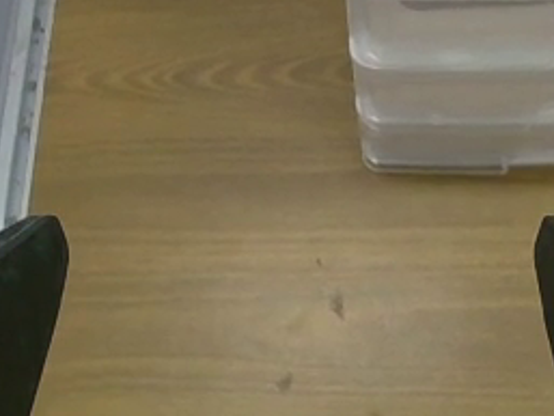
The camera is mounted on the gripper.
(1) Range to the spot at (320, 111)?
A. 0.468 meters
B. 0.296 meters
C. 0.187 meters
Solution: A
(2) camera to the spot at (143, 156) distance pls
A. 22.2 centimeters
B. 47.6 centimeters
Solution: B
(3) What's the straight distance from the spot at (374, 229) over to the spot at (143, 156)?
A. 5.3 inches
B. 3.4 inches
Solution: A
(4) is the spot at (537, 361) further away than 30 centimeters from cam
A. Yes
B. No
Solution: A
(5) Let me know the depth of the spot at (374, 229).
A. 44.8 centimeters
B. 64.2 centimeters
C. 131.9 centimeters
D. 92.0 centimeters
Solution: A
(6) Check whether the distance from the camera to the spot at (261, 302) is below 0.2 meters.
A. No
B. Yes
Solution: A
